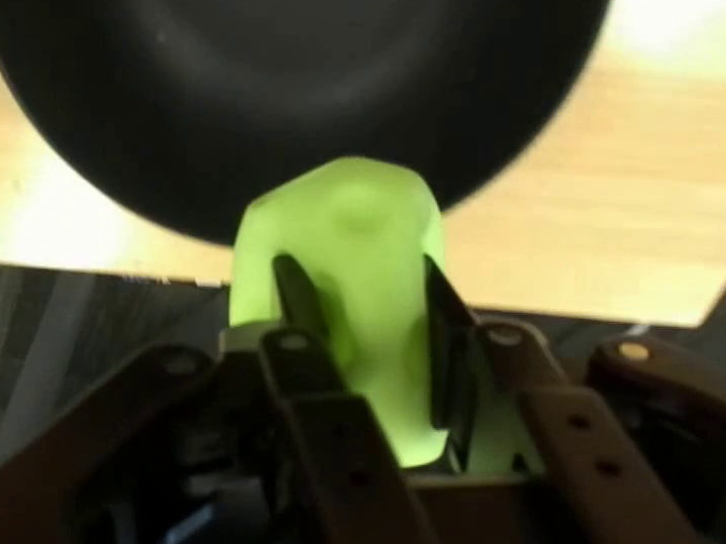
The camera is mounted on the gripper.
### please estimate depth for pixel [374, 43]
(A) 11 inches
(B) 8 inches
(A) 11 inches

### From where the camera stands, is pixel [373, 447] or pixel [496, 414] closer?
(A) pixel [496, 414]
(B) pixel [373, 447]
(B) pixel [373, 447]

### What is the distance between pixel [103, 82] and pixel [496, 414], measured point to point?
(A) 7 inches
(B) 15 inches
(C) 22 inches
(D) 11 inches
(A) 7 inches

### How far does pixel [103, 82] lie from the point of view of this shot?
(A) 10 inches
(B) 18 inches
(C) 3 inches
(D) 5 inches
(A) 10 inches

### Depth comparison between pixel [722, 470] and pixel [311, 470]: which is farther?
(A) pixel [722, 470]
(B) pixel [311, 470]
(A) pixel [722, 470]

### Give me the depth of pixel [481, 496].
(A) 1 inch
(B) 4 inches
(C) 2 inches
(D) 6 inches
(B) 4 inches

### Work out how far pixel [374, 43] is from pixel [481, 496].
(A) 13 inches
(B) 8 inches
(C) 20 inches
(B) 8 inches

